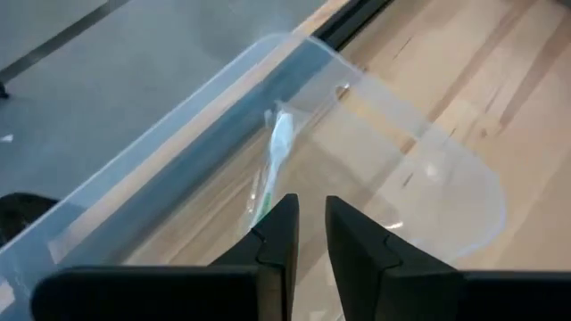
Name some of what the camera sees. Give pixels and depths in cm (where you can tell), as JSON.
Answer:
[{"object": "clear bin", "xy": [427, 160]}, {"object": "green-and-white toothbrush", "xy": [274, 160], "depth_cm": 20.8}]

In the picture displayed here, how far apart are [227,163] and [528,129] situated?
0.758ft

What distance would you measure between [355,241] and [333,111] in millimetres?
164

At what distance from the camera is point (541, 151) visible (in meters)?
0.215

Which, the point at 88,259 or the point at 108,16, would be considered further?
the point at 108,16

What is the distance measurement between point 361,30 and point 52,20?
172.8 centimetres

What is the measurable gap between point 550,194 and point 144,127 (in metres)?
1.256

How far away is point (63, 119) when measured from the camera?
118.2 cm

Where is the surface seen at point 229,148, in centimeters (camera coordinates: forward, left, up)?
(20.2, 4.0, 1.0)

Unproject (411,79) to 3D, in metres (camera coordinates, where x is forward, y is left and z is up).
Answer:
(0.235, -0.101, 0.068)

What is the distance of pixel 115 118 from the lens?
1189 mm

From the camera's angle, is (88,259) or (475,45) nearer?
(88,259)

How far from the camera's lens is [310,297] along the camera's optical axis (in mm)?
178

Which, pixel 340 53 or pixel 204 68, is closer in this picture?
pixel 340 53

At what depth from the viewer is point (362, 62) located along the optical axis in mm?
239

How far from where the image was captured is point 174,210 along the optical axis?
19.2 centimetres

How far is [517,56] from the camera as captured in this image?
244mm

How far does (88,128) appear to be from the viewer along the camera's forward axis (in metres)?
1.171
